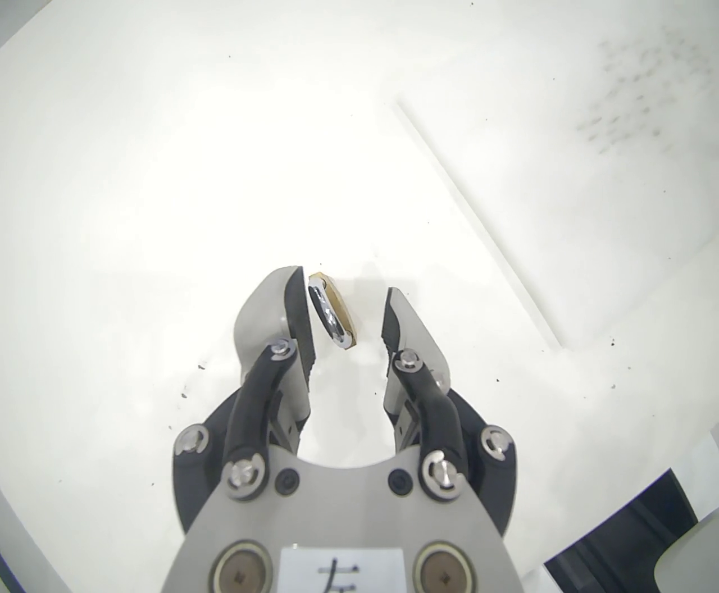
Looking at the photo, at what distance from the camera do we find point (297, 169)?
0.18m

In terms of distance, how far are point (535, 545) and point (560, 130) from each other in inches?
11.44

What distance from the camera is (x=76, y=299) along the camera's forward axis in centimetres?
18.5

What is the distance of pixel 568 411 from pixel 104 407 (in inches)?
12.90

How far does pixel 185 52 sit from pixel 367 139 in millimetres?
152

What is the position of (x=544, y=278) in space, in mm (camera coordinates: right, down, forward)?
(127, -12, 172)

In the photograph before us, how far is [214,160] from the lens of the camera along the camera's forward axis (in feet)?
0.59

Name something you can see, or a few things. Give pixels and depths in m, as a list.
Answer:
- small brass padlock [332, 315]: 0.147 m

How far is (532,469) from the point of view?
6.92 inches

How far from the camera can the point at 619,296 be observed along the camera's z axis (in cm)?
17.0

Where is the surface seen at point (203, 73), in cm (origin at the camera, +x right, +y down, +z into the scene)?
(-10.5, -16.0, 18.1)

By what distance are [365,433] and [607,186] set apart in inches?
9.11

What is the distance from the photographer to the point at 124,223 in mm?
184

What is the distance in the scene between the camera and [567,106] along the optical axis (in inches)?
6.59

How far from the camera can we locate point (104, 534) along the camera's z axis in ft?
0.61
